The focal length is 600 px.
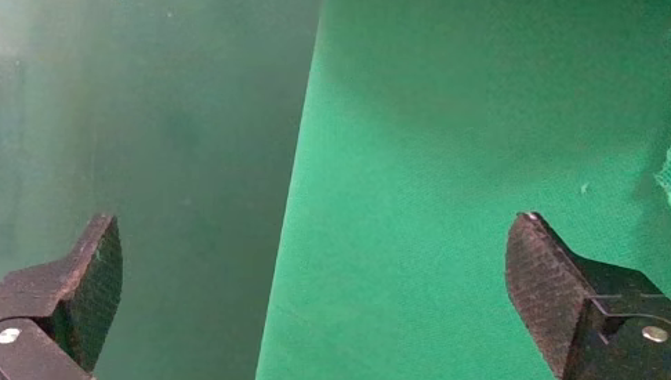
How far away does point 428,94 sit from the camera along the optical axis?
0.896 ft

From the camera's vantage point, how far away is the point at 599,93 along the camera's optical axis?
9.16 inches

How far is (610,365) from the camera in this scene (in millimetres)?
100

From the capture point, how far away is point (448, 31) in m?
0.262

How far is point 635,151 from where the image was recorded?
23.0 centimetres

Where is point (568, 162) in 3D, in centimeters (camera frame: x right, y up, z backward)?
(9.0, 1.1, -24.4)

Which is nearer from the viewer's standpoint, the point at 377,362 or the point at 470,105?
the point at 470,105

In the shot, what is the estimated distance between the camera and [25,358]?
9.4 cm

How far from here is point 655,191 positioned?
228 millimetres

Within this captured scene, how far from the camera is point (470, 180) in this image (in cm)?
26.9

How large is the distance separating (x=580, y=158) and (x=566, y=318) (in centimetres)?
12.5

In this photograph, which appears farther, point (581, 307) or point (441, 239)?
point (441, 239)

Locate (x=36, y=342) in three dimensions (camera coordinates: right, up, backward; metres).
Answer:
(-0.051, -0.026, -0.098)

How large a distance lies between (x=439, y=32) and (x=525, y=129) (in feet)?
0.182

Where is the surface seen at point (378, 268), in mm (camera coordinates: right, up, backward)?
(21, -40, -308)

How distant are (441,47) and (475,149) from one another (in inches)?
1.83

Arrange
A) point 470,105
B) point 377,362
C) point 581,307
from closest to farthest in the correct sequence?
point 581,307 < point 470,105 < point 377,362

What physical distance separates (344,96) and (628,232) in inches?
5.45

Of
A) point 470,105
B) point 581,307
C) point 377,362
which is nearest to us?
point 581,307

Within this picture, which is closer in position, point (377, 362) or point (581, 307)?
point (581, 307)

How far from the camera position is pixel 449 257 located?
28.2 cm

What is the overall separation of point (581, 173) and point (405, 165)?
0.253 feet
